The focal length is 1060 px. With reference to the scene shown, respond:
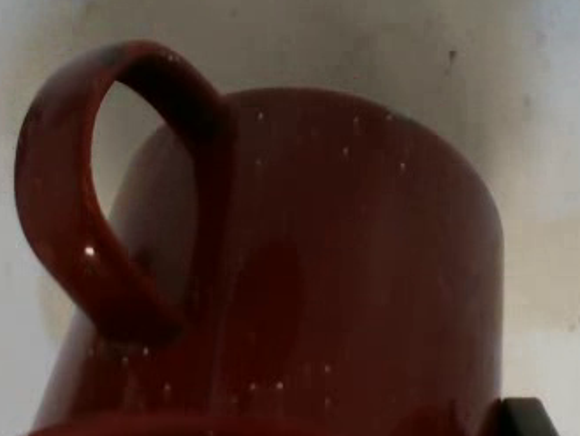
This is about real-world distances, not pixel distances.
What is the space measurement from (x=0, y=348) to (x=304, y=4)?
5.34 inches

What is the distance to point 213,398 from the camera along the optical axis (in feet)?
0.431

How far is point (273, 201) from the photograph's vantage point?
165mm

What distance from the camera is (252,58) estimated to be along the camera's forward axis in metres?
0.257

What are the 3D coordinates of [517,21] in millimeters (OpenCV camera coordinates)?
(52, -44, 245)

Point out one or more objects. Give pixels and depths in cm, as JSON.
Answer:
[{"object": "red mug", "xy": [297, 329], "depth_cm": 14.3}]

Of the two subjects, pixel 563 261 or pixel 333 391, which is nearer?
pixel 333 391

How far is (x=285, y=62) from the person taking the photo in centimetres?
25.7

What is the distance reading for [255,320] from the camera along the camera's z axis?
5.65 inches

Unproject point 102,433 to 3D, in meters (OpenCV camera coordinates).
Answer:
(-0.023, 0.027, 0.131)

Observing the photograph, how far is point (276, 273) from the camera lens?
0.498ft

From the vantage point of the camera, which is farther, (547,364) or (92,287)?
(547,364)

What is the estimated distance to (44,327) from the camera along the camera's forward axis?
301 mm

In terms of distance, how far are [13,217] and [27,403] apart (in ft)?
0.202

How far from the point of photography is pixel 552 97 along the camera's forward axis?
0.823 feet

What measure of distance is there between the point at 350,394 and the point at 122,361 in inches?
1.21

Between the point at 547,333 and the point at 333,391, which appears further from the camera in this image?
the point at 547,333

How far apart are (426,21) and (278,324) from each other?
124 mm
